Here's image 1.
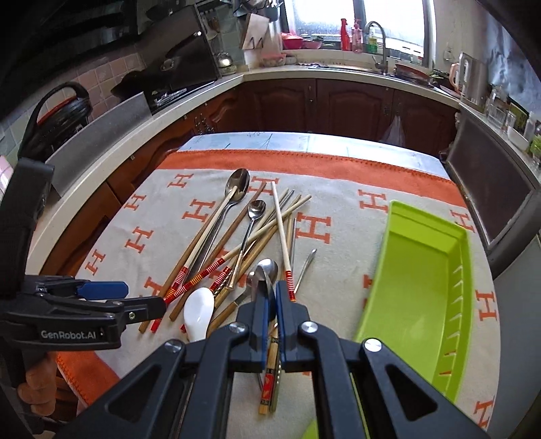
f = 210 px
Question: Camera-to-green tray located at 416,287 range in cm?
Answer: about 18.6 cm

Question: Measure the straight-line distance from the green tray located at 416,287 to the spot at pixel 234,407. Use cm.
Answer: about 22.6 cm

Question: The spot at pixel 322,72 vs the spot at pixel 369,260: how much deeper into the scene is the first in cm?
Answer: about 46.7 cm

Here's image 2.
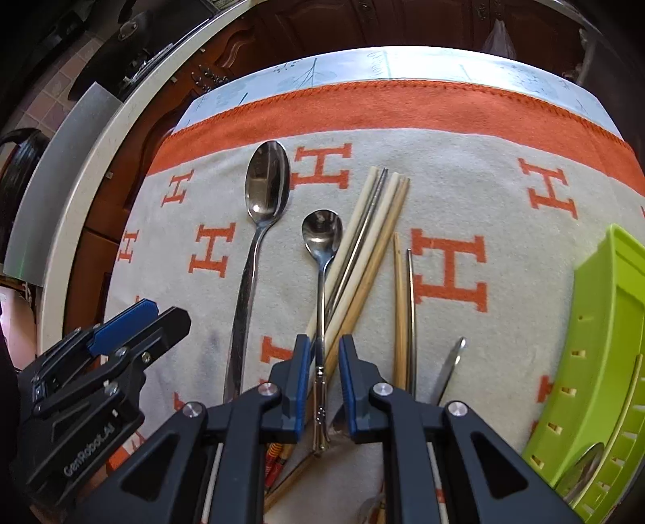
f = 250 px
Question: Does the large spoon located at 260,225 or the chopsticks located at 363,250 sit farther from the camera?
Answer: the large spoon

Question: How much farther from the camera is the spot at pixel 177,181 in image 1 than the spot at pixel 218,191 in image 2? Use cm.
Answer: 17.1 cm

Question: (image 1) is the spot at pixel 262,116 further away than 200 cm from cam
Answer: no

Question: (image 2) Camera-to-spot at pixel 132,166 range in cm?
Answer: about 29.5 cm

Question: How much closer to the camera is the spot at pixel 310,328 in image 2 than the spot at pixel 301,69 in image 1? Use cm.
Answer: 60.2 cm

